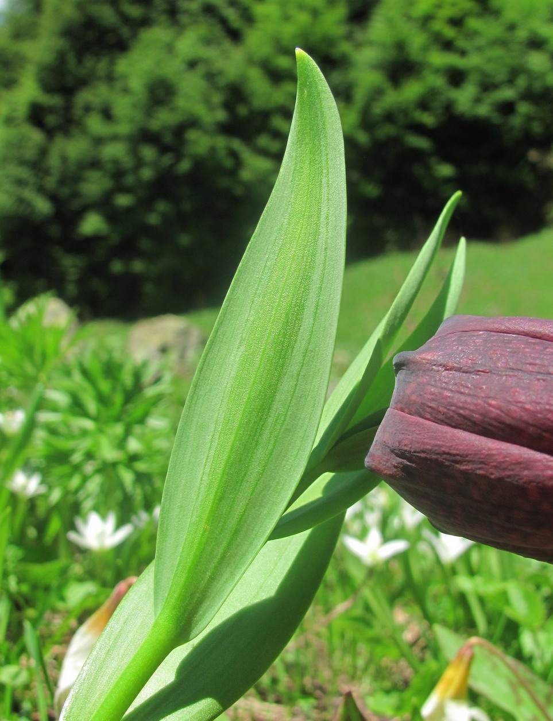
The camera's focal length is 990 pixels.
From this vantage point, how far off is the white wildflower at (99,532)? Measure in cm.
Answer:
The depth is 47.4 cm.
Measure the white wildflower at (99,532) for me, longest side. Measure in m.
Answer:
I'd put the white wildflower at (99,532) at 0.032 m.
